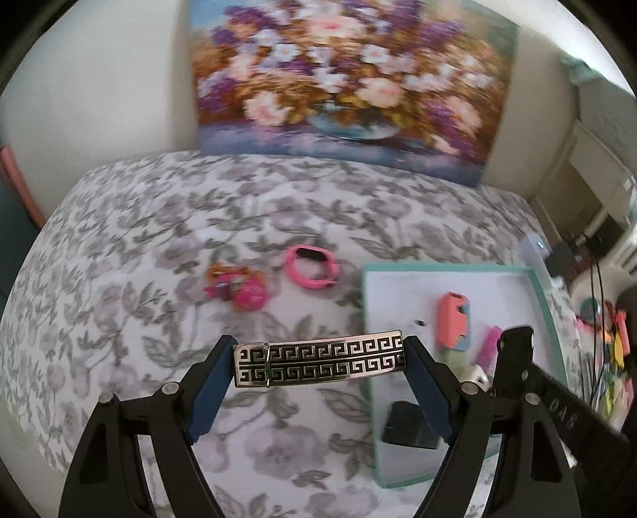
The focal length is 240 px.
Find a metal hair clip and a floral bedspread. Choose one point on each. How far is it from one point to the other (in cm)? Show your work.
Metal hair clip: at (319, 363), depth ≈ 10.6 cm
Floral bedspread: at (131, 255), depth ≈ 29.4 cm
Difference in the image plane ≈ 29.2 cm
Depth difference = 29.4 - 10.6 = 18.8 cm
Total distance = sqrt(difference in the image plane^2 + depth difference^2) = sqrt(29.2^2 + 18.8^2) = 34.7 cm
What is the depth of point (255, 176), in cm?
39.2
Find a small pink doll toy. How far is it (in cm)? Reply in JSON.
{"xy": [238, 287], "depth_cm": 23.9}
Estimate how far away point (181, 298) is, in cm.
26.4
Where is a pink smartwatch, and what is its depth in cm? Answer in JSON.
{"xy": [311, 267], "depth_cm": 29.3}
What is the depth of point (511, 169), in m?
0.421
